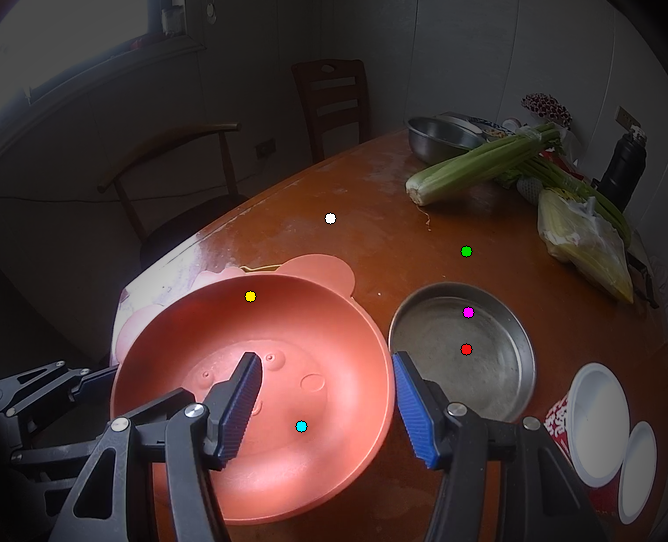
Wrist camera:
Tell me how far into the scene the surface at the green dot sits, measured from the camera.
29.3 centimetres
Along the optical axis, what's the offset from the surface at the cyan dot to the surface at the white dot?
20.1 centimetres
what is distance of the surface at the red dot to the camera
20.7 centimetres
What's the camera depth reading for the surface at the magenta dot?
23.1 centimetres
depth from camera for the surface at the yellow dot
15.4 centimetres
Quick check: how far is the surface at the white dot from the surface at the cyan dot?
24.6 centimetres
